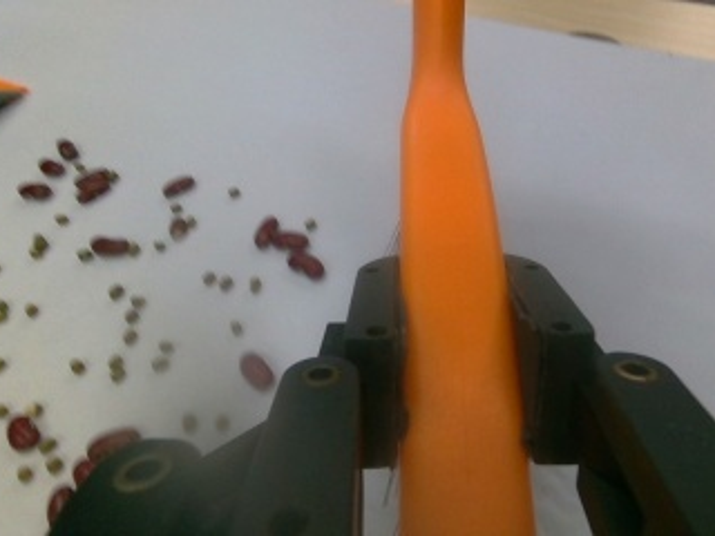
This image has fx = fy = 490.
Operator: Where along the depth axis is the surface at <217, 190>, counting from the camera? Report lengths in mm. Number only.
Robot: 239
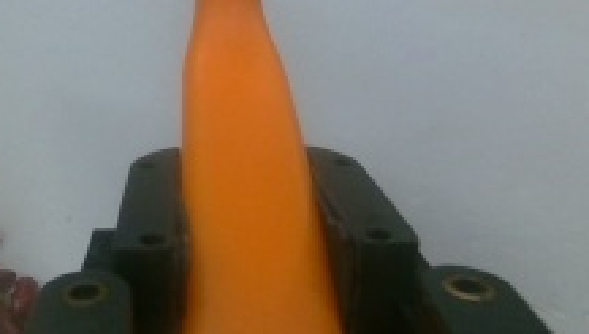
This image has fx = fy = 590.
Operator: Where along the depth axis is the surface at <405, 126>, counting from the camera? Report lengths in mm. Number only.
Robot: 221
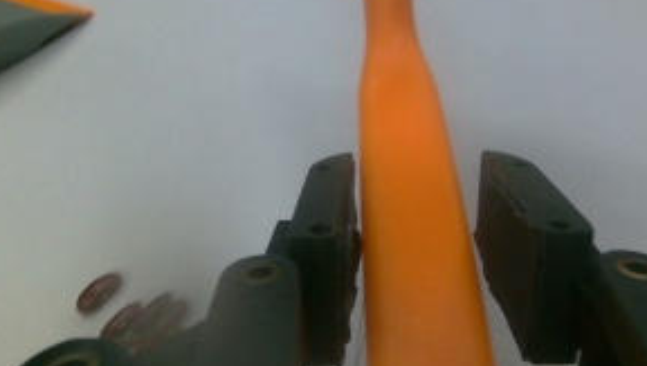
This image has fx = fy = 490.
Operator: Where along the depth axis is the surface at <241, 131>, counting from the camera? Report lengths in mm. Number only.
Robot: 225
